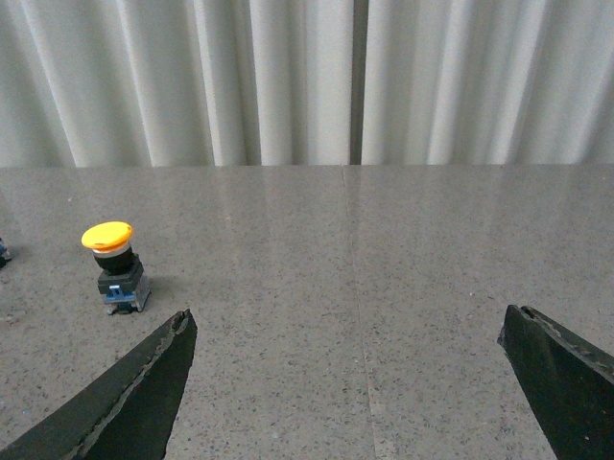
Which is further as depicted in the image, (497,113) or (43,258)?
(497,113)

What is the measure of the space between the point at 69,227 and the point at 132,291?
22.9cm

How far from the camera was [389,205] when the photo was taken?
20.52 inches

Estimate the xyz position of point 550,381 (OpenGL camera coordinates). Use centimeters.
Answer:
(5.3, -3.3, -8.3)

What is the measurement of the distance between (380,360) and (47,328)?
0.931ft

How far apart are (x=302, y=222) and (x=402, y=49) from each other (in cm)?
34.0

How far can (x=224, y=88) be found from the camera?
2.073ft

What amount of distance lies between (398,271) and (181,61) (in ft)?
1.667

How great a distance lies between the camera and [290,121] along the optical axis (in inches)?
26.29

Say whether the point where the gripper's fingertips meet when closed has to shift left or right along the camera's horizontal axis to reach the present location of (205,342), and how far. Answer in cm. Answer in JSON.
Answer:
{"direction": "left", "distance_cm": 9.1}

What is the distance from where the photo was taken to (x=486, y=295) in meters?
0.355

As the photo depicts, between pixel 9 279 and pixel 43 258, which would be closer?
pixel 9 279

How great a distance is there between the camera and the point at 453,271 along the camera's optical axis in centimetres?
38.8

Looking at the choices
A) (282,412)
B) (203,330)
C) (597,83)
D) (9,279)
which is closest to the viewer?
(282,412)

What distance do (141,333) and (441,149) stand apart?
556 millimetres

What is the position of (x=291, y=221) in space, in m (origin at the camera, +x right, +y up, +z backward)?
(-0.021, 0.016, -0.486)

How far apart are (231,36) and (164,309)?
466 mm

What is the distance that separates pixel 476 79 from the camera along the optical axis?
626mm

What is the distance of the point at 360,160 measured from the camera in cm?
69.7

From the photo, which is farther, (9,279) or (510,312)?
(9,279)

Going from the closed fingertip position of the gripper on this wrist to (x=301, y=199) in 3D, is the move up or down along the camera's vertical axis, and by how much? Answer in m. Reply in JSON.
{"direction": "up", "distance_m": 0.072}

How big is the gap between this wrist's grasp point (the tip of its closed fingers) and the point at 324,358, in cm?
20.7

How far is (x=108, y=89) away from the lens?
651 mm

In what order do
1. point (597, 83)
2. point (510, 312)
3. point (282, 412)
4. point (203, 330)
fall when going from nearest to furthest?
point (510, 312)
point (282, 412)
point (203, 330)
point (597, 83)

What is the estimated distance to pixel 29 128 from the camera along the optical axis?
0.689m

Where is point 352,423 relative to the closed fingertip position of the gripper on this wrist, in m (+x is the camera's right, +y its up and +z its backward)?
(0.022, -0.101, -0.148)

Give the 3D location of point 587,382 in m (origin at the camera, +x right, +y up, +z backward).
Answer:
(0.055, -0.029, -0.074)
